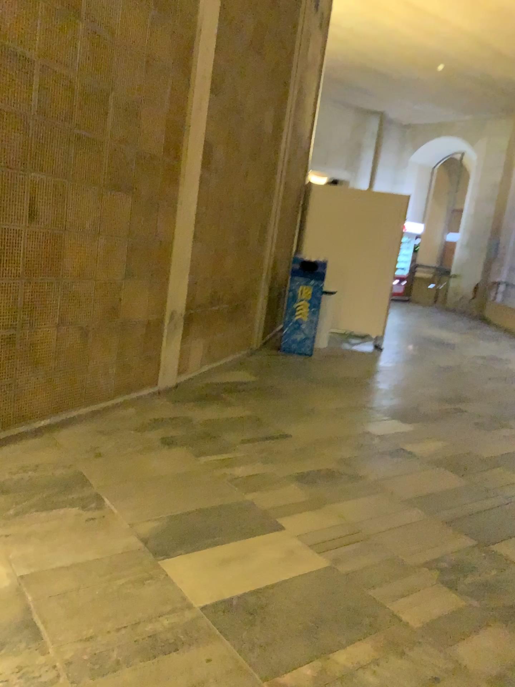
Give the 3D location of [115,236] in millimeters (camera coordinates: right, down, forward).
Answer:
(-815, -576, 3283)

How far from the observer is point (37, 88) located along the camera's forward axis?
261 cm

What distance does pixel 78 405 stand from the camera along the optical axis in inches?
130

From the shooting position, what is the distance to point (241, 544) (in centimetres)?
220

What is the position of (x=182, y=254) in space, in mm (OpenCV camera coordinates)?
(-509, -556, 3906)

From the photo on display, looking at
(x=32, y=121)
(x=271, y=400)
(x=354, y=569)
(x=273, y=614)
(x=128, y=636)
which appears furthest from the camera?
(x=271, y=400)

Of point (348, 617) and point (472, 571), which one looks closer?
point (348, 617)

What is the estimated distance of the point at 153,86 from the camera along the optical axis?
3307mm

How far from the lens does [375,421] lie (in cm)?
405

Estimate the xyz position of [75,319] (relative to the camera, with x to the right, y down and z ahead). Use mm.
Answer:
(-997, -91, 3125)

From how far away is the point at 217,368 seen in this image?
15.9 ft

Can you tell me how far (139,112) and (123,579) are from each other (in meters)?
2.51

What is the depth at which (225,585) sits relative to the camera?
194 centimetres

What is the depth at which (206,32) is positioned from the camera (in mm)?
3650

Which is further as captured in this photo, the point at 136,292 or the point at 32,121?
the point at 136,292

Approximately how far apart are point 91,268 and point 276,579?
1.95 m

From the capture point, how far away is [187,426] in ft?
11.3

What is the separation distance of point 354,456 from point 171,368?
4.90ft

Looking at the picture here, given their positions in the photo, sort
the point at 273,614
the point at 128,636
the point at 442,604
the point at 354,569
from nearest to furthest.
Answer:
the point at 128,636 < the point at 273,614 < the point at 442,604 < the point at 354,569

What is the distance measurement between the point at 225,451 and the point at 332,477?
61 cm

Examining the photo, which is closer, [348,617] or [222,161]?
[348,617]

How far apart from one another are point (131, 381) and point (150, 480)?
1.18 metres

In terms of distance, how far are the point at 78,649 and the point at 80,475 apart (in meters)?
1.10
